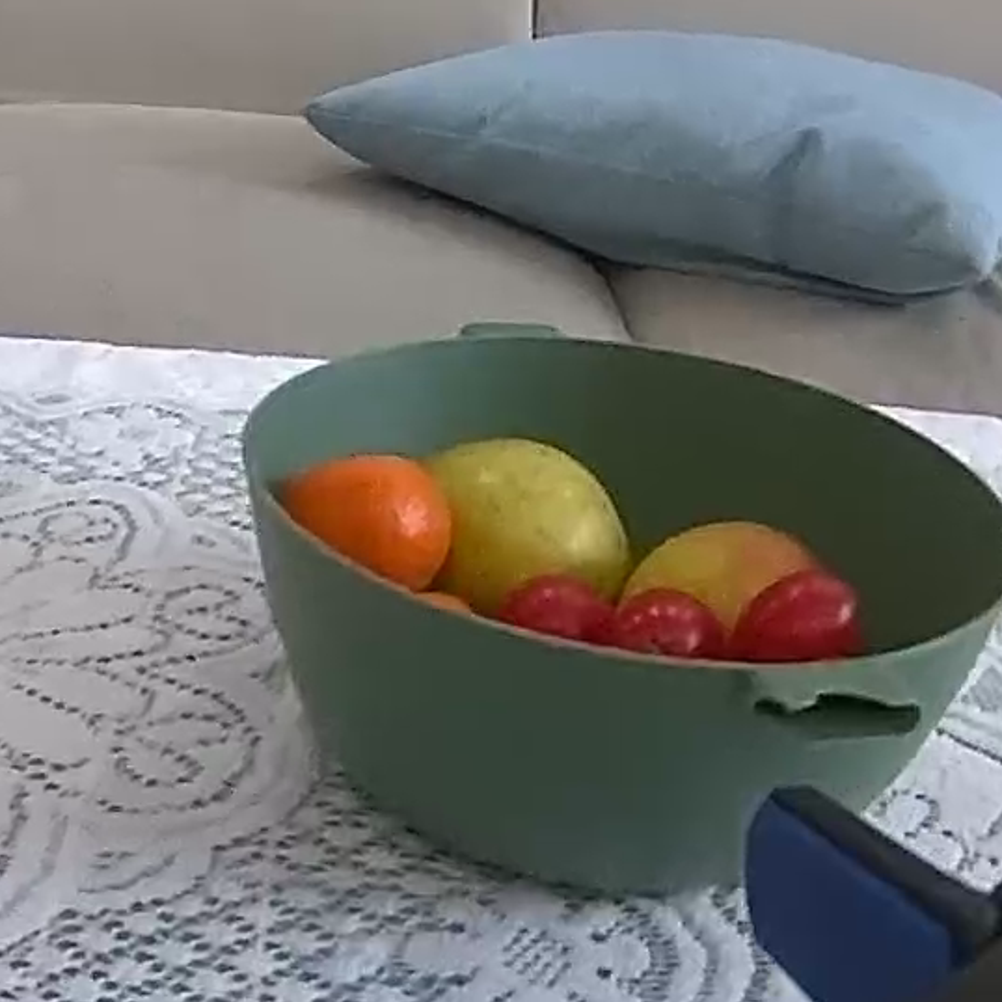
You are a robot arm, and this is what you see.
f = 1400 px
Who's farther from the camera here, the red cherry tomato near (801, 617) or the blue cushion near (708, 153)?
the blue cushion

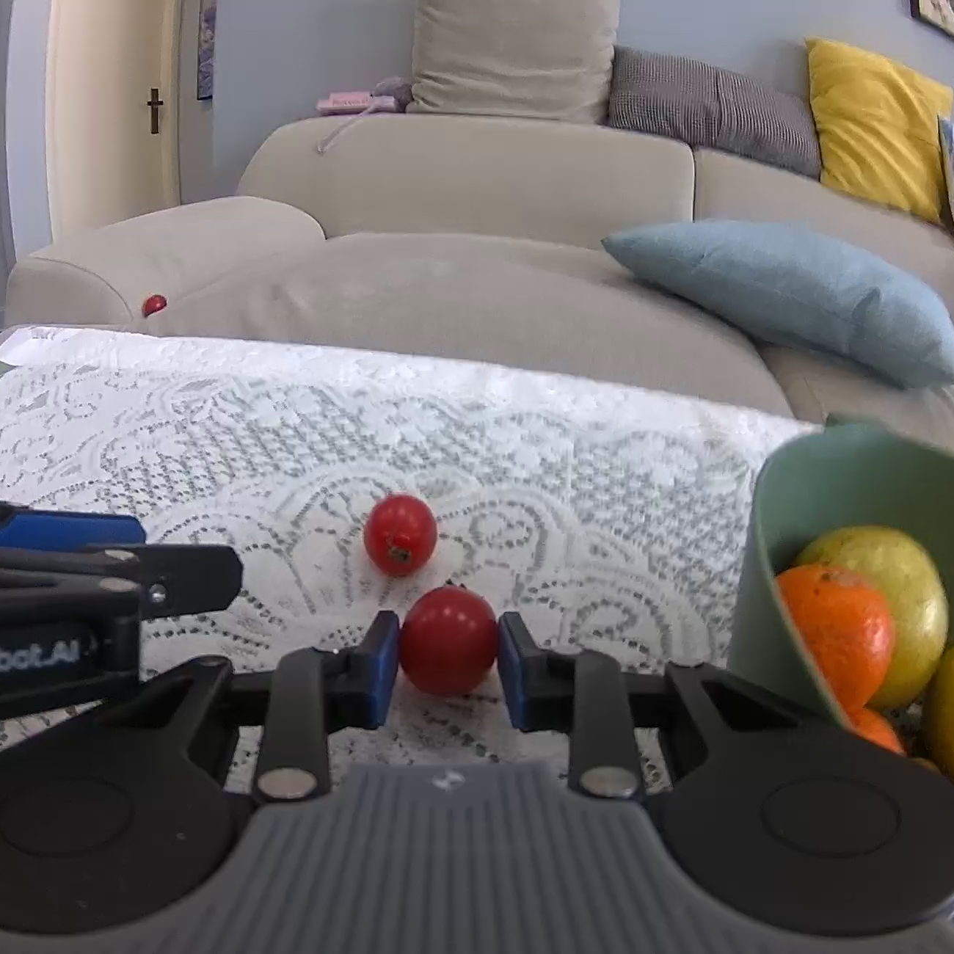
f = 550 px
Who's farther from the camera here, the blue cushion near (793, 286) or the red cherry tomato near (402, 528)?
the blue cushion

